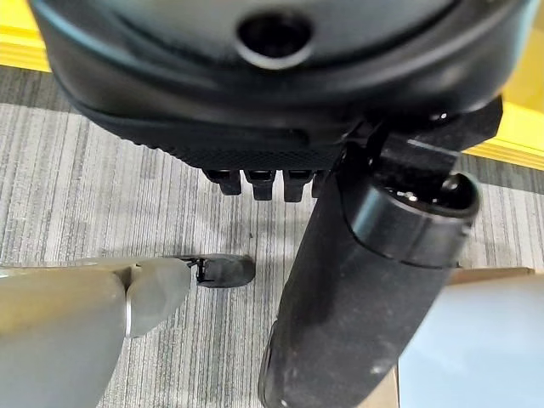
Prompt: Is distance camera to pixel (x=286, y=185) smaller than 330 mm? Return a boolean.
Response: True

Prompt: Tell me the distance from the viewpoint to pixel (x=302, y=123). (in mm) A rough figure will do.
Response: The depth is 61 mm.

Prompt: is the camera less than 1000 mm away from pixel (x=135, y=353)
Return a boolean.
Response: True

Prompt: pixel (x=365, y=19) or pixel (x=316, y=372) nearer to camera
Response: Looks like pixel (x=365, y=19).

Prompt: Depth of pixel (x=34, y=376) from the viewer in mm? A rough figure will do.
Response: Pixel (x=34, y=376) sits about 113 mm away.

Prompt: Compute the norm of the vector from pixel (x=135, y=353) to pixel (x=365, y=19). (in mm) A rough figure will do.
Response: Best guess: 625 mm.

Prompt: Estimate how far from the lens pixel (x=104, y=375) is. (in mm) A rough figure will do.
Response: It's 168 mm away.

